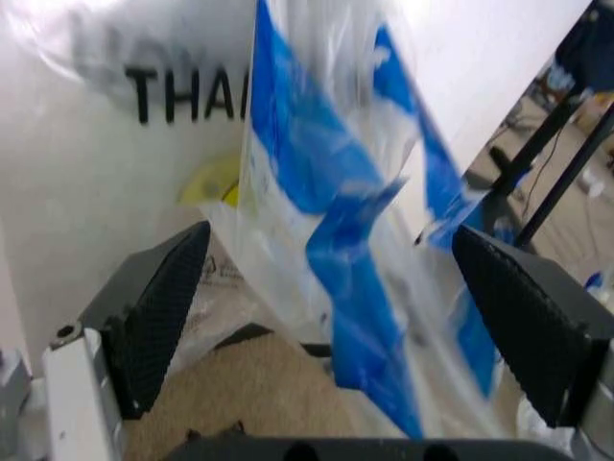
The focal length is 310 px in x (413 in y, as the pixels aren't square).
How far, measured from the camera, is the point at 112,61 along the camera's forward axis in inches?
7.44

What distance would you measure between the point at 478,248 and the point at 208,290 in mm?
284

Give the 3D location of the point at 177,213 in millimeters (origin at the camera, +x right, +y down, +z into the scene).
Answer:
(-108, -12, 264)

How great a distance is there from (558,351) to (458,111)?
1.557 feet

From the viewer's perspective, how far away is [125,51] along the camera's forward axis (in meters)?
0.189

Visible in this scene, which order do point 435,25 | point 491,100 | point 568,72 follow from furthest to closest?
point 568,72 > point 491,100 > point 435,25

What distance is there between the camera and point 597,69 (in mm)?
789

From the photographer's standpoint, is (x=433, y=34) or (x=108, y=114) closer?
(x=108, y=114)

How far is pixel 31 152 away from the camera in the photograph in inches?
7.63

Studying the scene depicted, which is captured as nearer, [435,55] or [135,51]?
[135,51]

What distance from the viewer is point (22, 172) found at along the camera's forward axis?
197 millimetres

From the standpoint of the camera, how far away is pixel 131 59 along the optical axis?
0.192 meters

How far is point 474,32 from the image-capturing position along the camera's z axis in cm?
39.1

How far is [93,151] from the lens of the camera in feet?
0.680

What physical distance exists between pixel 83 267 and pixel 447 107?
473mm

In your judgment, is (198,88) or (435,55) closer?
(198,88)

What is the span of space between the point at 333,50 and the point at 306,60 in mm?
28

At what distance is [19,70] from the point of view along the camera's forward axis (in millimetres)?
176

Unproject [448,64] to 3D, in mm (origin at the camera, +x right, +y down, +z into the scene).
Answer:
(188, -164, 405)

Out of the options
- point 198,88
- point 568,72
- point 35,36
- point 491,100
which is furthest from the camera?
point 568,72

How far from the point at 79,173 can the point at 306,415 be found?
51.6 centimetres

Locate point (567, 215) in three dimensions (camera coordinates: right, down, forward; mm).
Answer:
(1669, -80, 1961)

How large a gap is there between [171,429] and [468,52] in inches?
23.82
